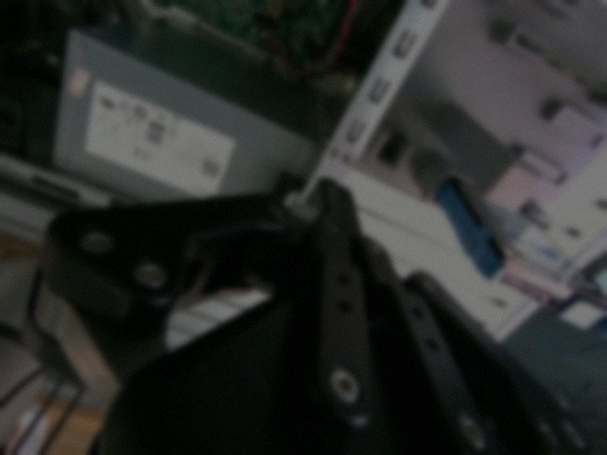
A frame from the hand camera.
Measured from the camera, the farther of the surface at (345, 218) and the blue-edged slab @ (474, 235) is the blue-edged slab @ (474, 235).
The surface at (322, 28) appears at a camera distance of 29.8 cm.
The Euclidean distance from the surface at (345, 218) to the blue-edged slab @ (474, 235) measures 17.5 cm.
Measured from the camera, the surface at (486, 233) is 26.4 cm away.
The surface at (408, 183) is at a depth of 38.3 cm.
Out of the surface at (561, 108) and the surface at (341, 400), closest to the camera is the surface at (341, 400).
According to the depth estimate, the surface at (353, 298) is 8.8 cm from the camera.
